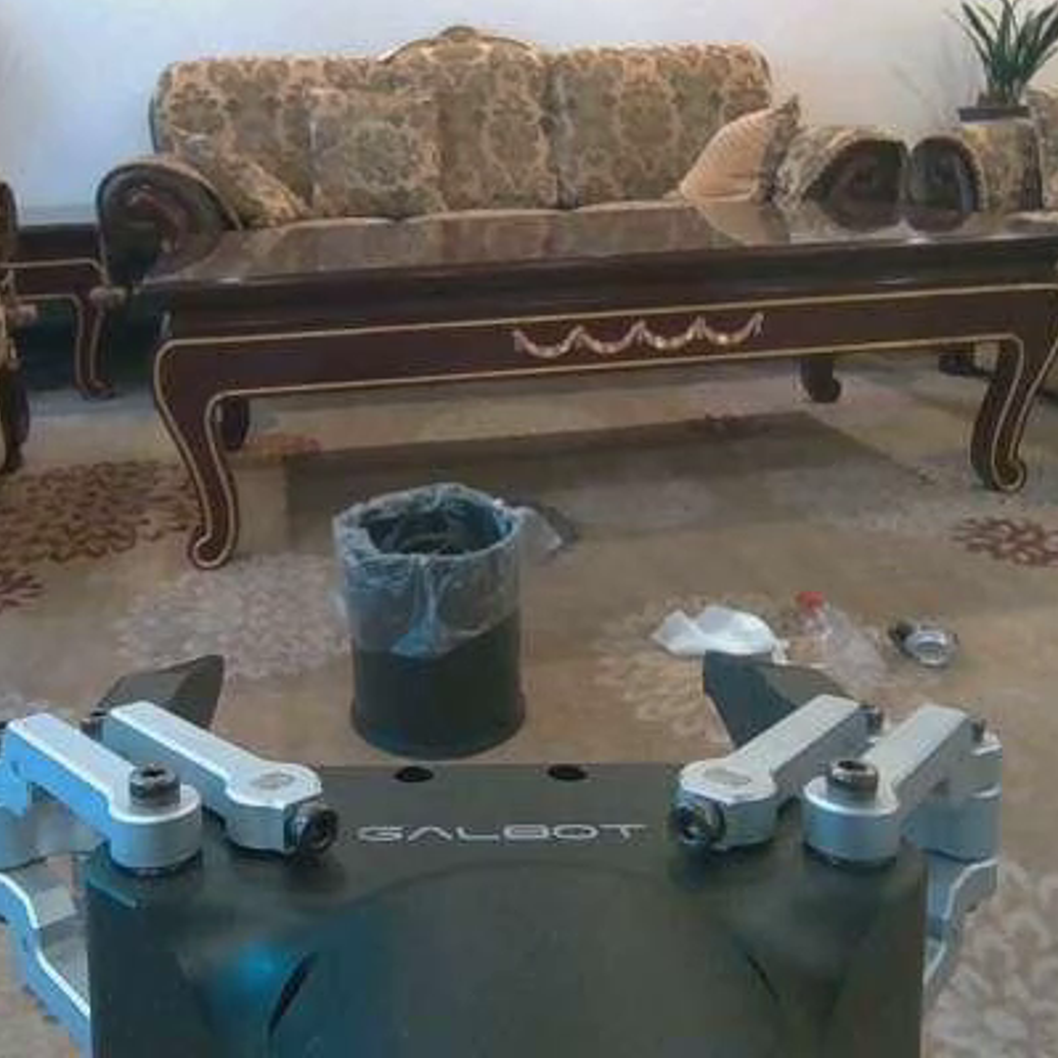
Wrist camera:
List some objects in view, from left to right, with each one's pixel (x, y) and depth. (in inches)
1. dark wooden side table: [62, 261]; 114.1 in
2. patterned cushion: [242, 186]; 115.6 in
3. patterned cushion: [372, 155]; 128.2 in
4. black trash can: [430, 576]; 46.8 in
5. floral sofa: [462, 120]; 135.4 in
6. patterned cushion: [491, 91]; 135.9 in
7. patterned cushion: [627, 123]; 137.0 in
8. patterned cushion: [741, 163]; 127.1 in
9. clear plastic bottle: [839, 645]; 58.8 in

